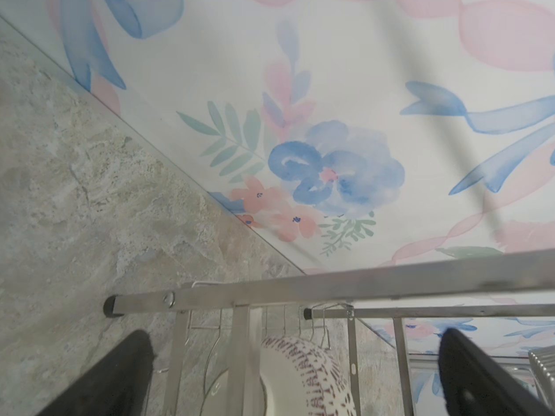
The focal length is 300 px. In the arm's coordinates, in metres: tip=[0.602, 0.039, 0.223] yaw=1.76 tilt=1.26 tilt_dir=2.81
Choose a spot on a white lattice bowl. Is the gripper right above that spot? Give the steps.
White lattice bowl: at (307, 387)
Going straight down, the gripper lands at: (22, 352)
Gap right in the image ~ 0.104 m
Gap up in the image ~ -0.020 m
Image right, in the arm's axes = (cos(yaw), sin(yaw)) = (cos(1.76), sin(1.76)) = (-0.188, 0.982)
Image up, in the arm's axes = (-sin(yaw), cos(yaw)) = (-0.982, -0.188)
Move = gap right * image right + gap up * image up = 0.104 * (-0.188, 0.982) + (-0.020) * (-0.982, -0.188) = (0.000, 0.106) m
New position = tip + move = (0.602, 0.039) + (0.000, 0.106) = (0.602, 0.145) m
Length of the move = sqrt(0.000**2 + 0.106**2) = 0.106 m
Lined up (within 0.02 m)? 0.106 >= 0.02, so no
